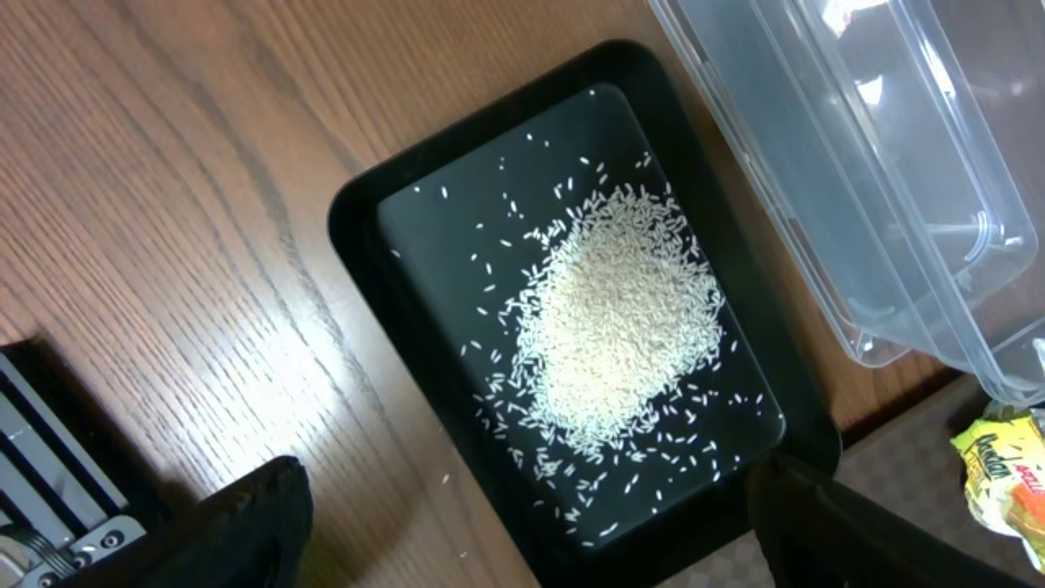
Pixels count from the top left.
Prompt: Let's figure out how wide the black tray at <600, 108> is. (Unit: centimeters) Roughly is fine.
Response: About 20 cm.

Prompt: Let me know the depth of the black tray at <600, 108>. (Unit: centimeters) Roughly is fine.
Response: Looks like 30 cm.

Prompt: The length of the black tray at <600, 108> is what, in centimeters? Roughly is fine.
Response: 29 cm or so.

